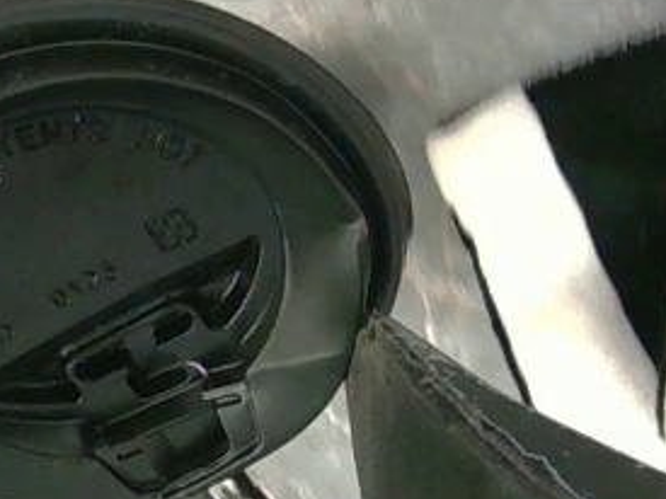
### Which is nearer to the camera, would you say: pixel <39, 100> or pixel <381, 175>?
pixel <39, 100>

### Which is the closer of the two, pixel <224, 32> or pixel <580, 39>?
pixel <224, 32>

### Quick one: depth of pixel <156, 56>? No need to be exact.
approximately 0.13 m

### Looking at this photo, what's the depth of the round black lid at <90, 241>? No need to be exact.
approximately 0.14 m

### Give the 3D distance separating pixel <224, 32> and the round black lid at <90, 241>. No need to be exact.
approximately 0.03 m

